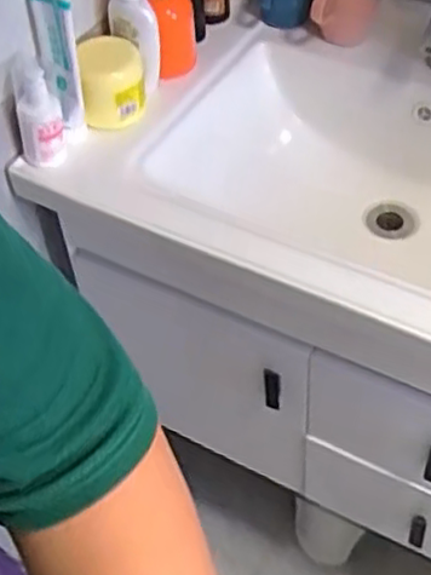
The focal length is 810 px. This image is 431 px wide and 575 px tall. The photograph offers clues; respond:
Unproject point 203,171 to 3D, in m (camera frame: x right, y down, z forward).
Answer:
(-0.015, -0.152, 1.062)

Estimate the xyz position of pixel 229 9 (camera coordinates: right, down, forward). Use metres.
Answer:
(0.019, -0.389, 1.110)

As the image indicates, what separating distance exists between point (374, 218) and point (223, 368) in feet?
0.904

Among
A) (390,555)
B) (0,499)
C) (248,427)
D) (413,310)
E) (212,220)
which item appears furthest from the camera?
(390,555)

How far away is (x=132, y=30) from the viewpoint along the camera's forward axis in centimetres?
92.3

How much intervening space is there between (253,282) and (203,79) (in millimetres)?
374

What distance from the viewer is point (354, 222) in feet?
3.404

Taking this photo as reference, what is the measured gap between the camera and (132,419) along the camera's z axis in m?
0.369

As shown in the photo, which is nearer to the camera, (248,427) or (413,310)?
(413,310)

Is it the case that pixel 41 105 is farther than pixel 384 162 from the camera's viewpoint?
No

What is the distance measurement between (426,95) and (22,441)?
808 mm

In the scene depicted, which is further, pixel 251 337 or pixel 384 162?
pixel 384 162

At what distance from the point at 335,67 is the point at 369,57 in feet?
0.159

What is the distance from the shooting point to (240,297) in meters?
0.848

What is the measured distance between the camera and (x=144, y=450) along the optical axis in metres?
0.372

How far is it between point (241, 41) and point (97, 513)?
2.852ft

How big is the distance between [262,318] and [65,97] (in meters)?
0.327

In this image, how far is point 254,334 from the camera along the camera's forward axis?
90.7 cm

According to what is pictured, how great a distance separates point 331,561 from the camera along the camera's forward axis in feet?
4.486

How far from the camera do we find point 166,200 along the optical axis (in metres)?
0.870

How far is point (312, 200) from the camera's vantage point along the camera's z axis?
3.451 ft

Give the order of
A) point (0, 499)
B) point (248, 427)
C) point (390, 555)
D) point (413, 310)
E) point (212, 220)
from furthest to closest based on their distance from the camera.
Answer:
point (390, 555) → point (248, 427) → point (212, 220) → point (413, 310) → point (0, 499)

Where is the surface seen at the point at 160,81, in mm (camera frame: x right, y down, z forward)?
(-70, -259, 1014)
